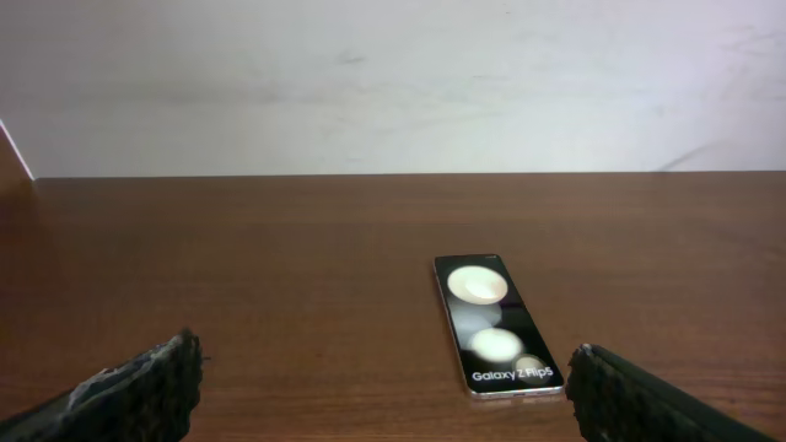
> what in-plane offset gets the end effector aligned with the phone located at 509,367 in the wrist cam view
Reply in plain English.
8.7 cm to the right and 15.7 cm down to line up with the phone located at 509,367.
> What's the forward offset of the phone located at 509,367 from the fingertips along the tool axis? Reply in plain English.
The phone located at 509,367 is 14.9 cm ahead.
